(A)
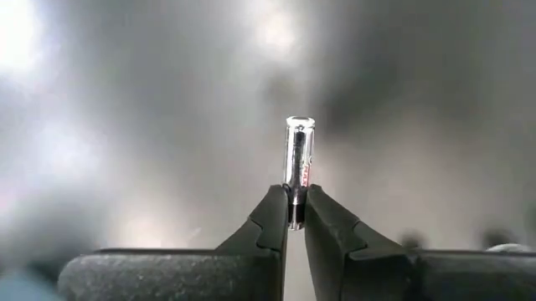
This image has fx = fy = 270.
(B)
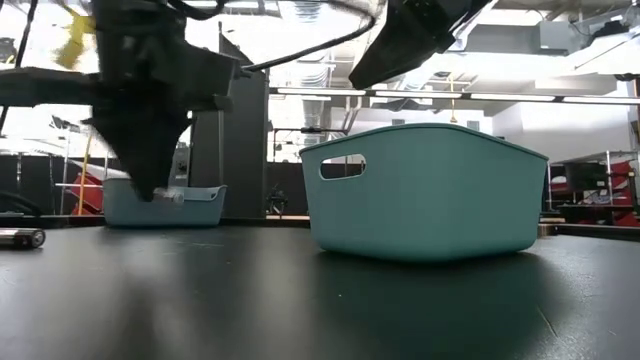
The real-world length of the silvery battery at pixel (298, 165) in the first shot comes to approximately 4.3 cm.
